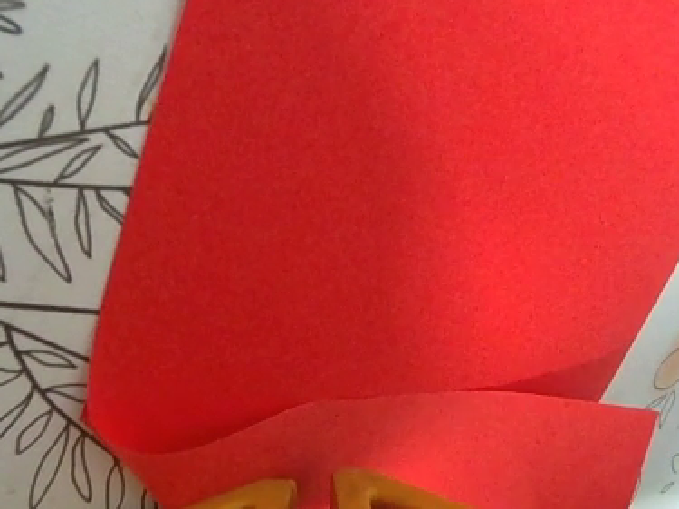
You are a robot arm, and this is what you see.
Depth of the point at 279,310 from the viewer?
Roughly 7.8 cm.

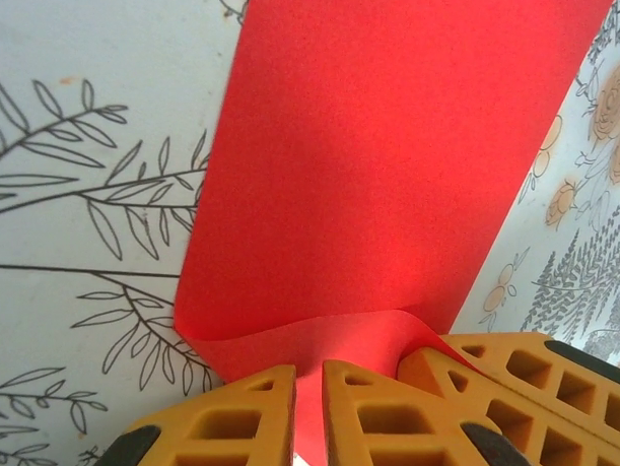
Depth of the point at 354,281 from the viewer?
Roughly 9.5 cm.

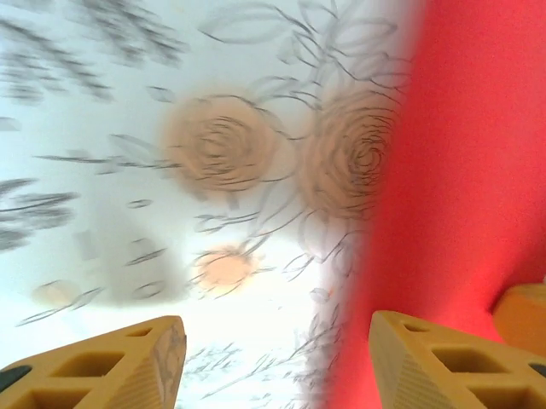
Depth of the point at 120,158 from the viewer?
Roughly 8.8 cm.

